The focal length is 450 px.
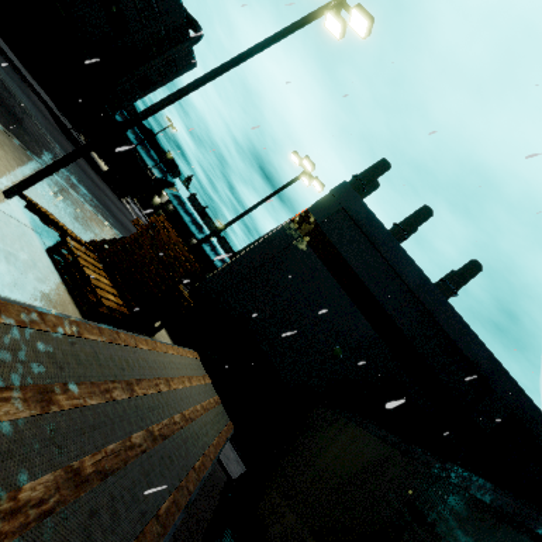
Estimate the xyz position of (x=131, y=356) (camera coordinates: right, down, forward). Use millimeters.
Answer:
(-1753, 1028, 5951)

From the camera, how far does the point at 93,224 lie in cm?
1941

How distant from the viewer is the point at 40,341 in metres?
3.61

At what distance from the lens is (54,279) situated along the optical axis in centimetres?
1002

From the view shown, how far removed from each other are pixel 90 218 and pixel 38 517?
61.2 ft

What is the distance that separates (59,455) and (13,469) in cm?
55

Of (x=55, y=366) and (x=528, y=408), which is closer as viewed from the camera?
(x=55, y=366)

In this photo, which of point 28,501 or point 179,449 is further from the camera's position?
point 179,449

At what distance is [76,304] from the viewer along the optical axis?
34.0 feet

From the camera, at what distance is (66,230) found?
1109 centimetres

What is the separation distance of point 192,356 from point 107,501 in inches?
299

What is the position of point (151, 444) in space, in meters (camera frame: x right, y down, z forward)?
(-1.22, 1.72, 4.98)

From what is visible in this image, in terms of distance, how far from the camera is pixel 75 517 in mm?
2971

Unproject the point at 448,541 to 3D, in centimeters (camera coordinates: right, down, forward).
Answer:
(143, 211, 401)

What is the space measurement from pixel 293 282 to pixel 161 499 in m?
16.7

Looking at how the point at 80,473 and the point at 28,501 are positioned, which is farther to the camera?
the point at 80,473

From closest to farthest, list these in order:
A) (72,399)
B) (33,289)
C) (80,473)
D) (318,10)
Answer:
(80,473), (72,399), (33,289), (318,10)

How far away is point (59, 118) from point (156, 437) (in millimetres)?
38136

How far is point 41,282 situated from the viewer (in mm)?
9153

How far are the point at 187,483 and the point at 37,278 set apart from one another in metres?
5.57

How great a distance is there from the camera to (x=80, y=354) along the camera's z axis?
14.1 feet

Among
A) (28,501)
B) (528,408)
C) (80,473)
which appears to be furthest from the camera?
(528,408)

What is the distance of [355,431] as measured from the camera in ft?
30.9
